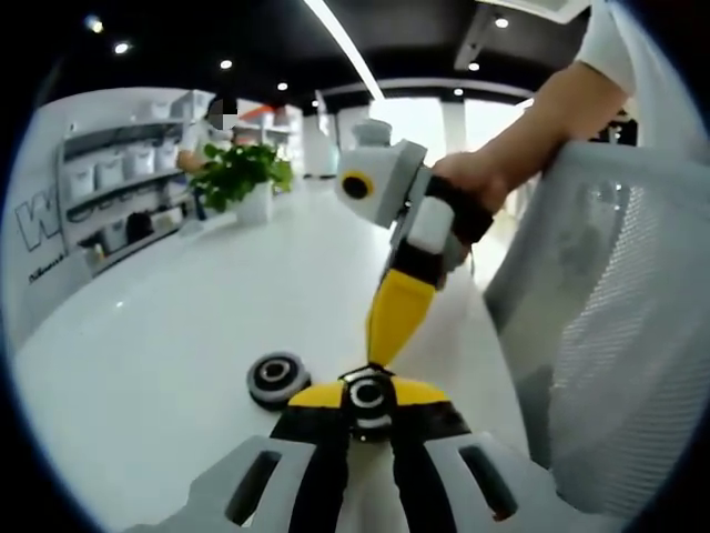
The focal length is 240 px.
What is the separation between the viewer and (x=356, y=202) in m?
0.196

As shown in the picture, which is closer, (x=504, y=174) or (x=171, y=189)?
(x=504, y=174)

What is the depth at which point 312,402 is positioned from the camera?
8.5 centimetres

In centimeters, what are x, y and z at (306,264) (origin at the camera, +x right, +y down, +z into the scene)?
(-8.4, -1.2, 34.9)

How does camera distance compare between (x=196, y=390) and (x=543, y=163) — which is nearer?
(x=196, y=390)

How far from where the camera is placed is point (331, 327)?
207mm

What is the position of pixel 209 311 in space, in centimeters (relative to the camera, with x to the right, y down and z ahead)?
(-18.8, 4.7, 24.2)

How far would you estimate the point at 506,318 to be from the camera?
0.687 ft

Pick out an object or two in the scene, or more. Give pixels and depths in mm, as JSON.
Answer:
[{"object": "small metal wheel", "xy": [367, 394], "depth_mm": 102}, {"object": "loose wheel", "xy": [277, 378], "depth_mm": 129}]

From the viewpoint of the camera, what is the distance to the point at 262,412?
124mm

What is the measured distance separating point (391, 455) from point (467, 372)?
3.14 inches

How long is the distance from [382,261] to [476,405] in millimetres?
244

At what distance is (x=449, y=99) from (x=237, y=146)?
5014 mm

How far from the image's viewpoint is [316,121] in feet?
14.266

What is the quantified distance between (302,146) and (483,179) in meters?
5.175

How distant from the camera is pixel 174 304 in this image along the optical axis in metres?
0.260

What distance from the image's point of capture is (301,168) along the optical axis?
172.36 inches

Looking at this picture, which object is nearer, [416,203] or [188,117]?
[416,203]
